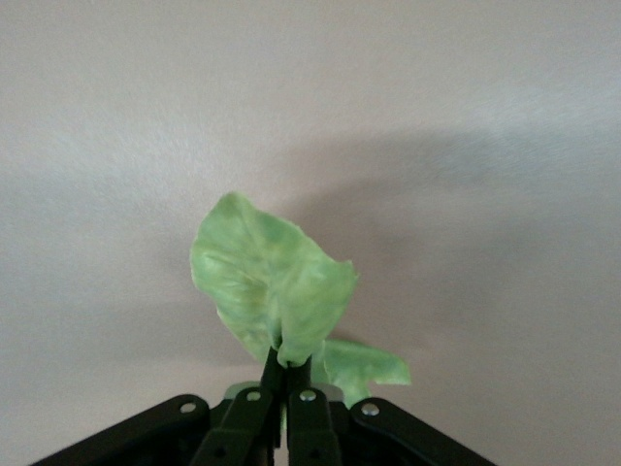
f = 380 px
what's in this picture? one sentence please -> a black gripper is holding a piece of leafy green material in front of a plain, slightly shiny greyish surface.
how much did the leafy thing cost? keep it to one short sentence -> i can't tell its price from a photo.
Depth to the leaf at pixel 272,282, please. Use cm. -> approximately 14.7 cm
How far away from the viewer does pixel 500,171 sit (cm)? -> approximately 21.5 cm
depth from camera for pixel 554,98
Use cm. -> approximately 20.8 cm
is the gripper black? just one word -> yes
